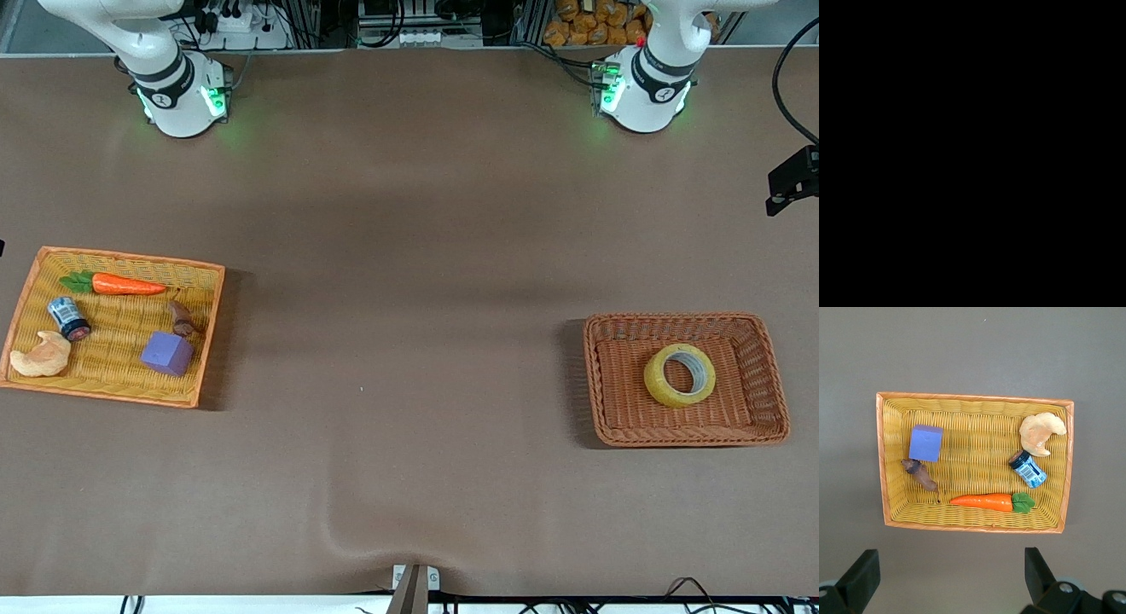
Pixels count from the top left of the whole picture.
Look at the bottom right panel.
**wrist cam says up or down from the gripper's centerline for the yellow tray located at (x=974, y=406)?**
up

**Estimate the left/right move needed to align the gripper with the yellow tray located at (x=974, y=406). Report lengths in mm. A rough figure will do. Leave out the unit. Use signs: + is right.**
+25

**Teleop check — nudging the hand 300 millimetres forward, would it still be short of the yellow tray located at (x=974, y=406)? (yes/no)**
Yes.

